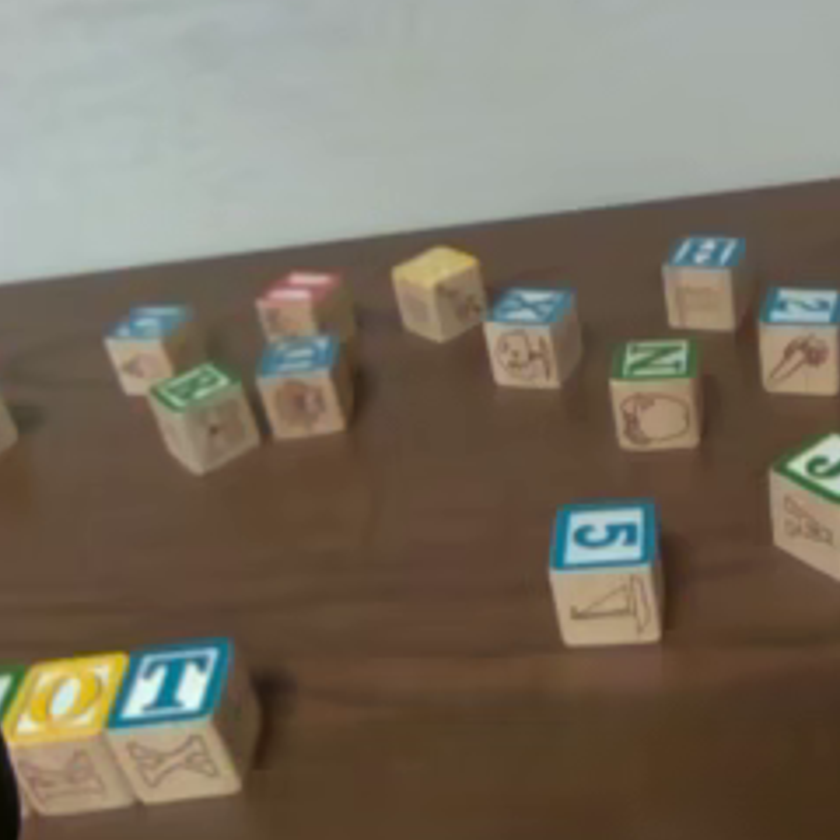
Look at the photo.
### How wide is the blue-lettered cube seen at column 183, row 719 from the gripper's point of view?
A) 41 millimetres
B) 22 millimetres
A

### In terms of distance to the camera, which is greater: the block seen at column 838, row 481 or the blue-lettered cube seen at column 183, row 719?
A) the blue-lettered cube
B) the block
B

